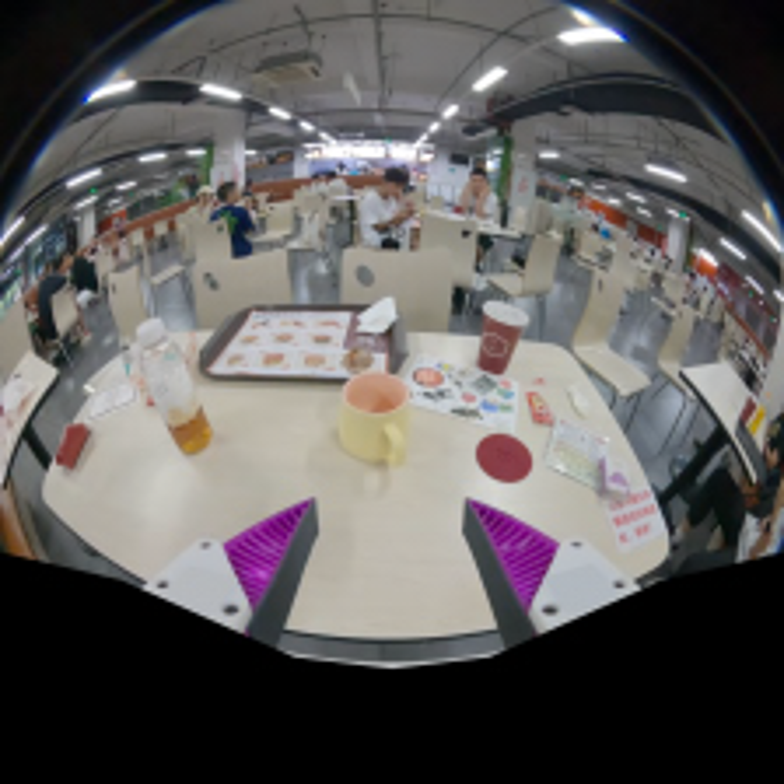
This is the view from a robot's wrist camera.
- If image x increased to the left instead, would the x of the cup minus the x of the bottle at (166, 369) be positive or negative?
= negative
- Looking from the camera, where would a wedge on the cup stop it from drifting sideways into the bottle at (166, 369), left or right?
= left
